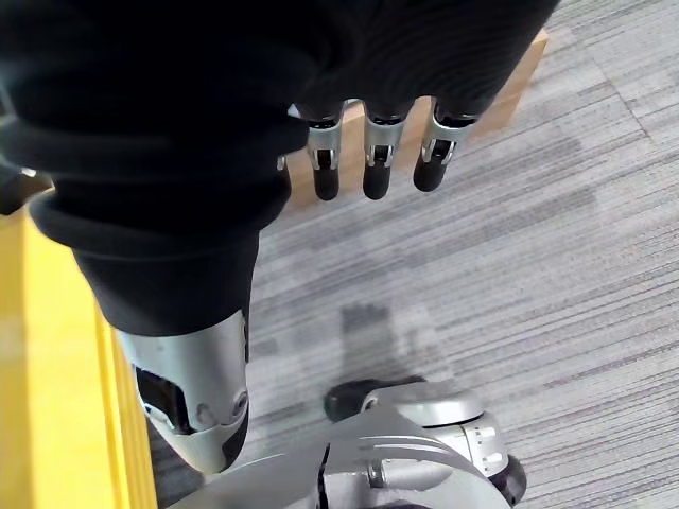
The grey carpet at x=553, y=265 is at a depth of 53.7 cm.
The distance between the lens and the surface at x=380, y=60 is 6.7 cm.
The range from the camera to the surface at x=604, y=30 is 60.7 cm.
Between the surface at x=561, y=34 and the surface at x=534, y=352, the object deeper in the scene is the surface at x=561, y=34.
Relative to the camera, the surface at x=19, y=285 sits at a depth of 52.4 cm.
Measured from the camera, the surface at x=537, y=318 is 52.5 cm away.
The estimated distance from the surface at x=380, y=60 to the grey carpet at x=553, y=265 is 59.6 cm.
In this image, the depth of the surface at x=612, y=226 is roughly 53.0 cm.
